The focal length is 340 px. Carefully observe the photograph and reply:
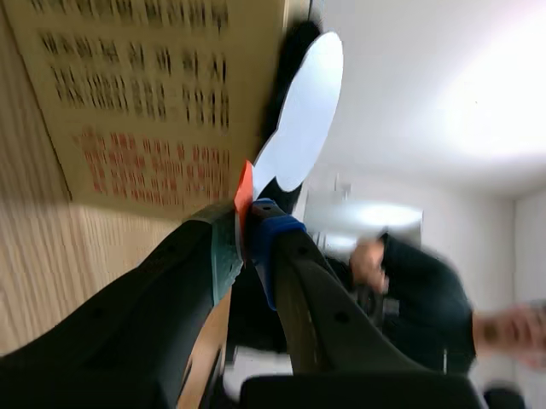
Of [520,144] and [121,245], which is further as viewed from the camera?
[520,144]

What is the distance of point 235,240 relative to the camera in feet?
0.382

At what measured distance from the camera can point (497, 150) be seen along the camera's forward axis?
1768mm

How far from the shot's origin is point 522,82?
130.0cm

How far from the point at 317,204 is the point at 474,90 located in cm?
129.9

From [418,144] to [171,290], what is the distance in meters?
2.029

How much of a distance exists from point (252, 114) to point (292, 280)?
0.066 m

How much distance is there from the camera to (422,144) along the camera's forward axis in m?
1.888

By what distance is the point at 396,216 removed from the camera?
7.812 ft

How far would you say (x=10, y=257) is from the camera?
14.8 centimetres

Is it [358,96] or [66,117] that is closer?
[66,117]

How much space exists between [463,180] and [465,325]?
1.625 meters

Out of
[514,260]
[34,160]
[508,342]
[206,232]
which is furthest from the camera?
[514,260]

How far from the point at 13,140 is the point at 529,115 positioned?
1.848 metres

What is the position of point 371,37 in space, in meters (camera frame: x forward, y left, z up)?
(1.263, -0.355, 0.632)

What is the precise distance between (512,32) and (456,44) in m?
0.167

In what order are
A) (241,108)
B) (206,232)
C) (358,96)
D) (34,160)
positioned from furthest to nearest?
(358,96) > (34,160) > (241,108) > (206,232)

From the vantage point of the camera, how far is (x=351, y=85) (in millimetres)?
1552

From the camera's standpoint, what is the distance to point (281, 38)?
108 millimetres

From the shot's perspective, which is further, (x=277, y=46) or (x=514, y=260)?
(x=514, y=260)

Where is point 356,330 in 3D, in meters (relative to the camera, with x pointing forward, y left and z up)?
(0.064, -0.015, -0.025)

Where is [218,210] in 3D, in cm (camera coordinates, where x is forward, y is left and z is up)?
(10.9, 1.9, -0.3)

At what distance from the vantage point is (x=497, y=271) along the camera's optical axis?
7.253 feet
